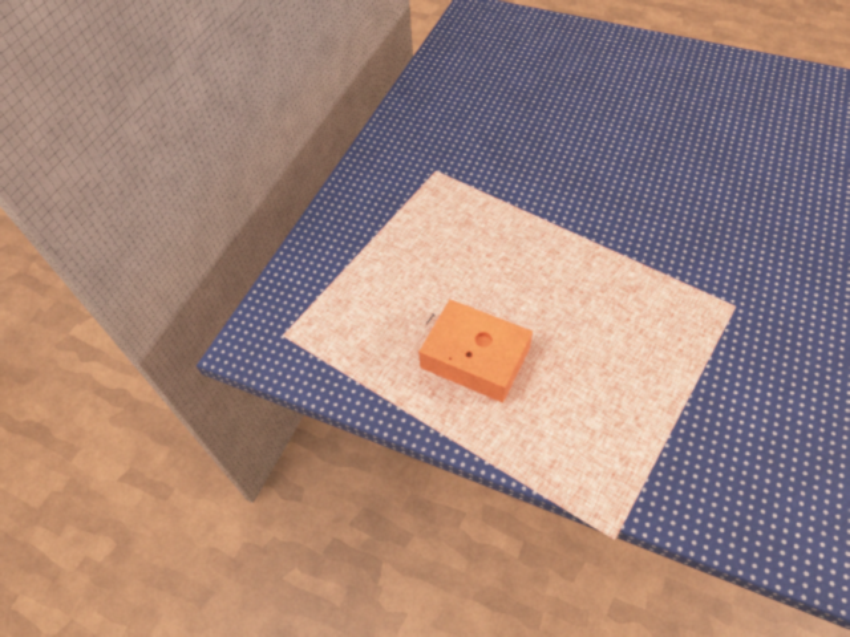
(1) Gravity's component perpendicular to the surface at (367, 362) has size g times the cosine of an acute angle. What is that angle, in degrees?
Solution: 0
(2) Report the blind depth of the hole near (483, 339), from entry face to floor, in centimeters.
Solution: 1.1
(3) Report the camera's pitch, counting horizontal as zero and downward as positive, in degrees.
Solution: 56
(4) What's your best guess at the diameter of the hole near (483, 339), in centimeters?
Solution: 2.5
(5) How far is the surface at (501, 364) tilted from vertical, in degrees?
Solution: 90
